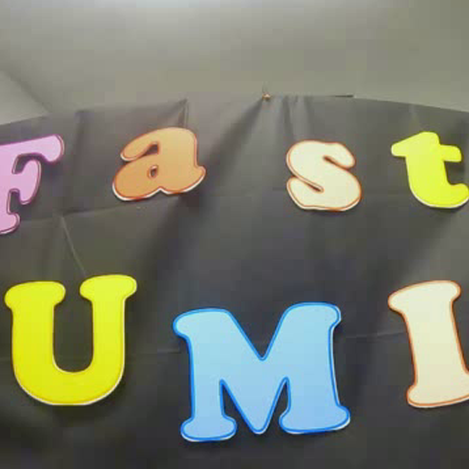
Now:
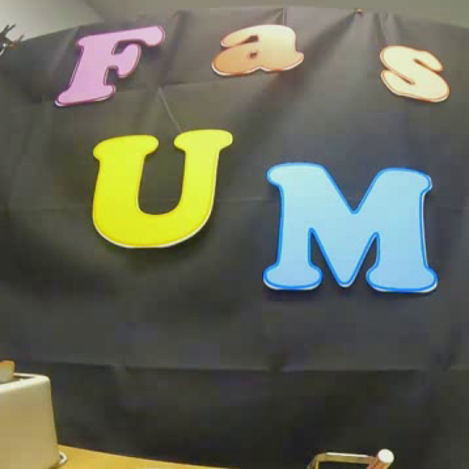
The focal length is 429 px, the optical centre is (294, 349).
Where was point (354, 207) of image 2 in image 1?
[262, 353]
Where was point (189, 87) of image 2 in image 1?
[91, 215]
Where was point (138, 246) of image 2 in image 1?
[61, 404]
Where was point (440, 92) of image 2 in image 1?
[351, 196]
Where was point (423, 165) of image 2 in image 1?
[332, 293]
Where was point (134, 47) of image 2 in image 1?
[34, 164]
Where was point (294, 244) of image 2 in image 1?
[206, 397]
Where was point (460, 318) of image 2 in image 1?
[374, 449]
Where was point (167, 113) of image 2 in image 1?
[71, 251]
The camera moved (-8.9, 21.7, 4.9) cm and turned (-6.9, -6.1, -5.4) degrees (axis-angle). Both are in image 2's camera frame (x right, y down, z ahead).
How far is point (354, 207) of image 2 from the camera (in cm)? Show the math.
Same point in image 1: (262, 353)
Lens distortion: too large to triangulate
Depth ≈ 79.0 cm
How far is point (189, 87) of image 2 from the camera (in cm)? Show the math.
Same point in image 1: (91, 215)
Lens distortion: too large to triangulate
Depth ≈ 81.5 cm
